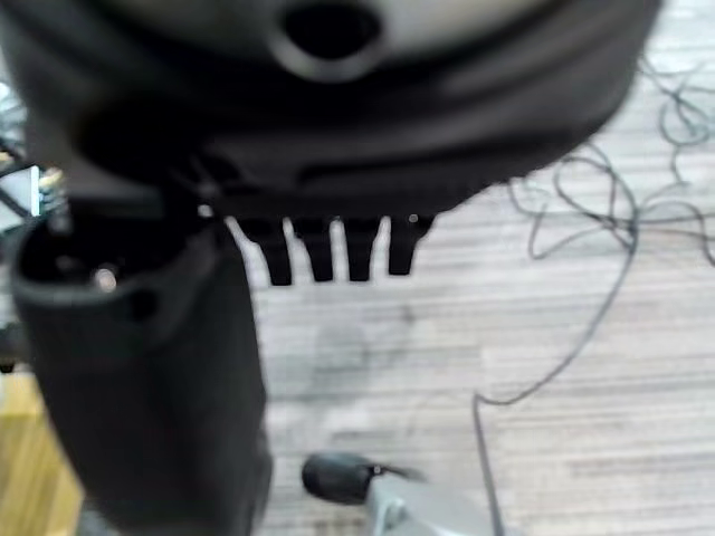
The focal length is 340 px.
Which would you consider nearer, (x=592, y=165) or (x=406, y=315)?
(x=406, y=315)

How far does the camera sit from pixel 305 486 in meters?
0.50

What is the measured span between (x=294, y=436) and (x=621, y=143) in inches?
35.74

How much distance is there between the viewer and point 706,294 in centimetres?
58.7

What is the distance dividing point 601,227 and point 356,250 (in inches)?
28.41

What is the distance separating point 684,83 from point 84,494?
126.8cm

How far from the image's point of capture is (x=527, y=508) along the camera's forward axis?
0.48 meters

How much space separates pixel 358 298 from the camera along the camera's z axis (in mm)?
626

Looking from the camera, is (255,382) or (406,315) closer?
(255,382)

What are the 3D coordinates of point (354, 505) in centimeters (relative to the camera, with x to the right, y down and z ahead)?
(-0.2, 33.1, 48.8)

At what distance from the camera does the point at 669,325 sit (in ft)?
1.86

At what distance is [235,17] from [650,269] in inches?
31.46

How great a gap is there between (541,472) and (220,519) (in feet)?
1.82

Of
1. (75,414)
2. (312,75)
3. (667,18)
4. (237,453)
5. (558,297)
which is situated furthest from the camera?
(667,18)

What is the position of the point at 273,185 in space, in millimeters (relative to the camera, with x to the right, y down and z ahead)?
(-15, -17, 62)

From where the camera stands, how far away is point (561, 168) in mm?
718

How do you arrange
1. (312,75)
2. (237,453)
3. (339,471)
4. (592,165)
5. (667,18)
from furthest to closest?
(667,18), (592,165), (339,471), (237,453), (312,75)

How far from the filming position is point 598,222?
2.162ft

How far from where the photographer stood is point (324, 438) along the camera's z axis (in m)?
0.54

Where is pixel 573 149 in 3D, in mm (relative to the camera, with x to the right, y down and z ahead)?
(40, -24, 61)

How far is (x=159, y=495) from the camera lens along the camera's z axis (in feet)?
0.26

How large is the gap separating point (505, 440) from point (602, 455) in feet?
0.47

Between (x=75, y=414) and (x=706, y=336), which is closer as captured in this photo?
(x=75, y=414)
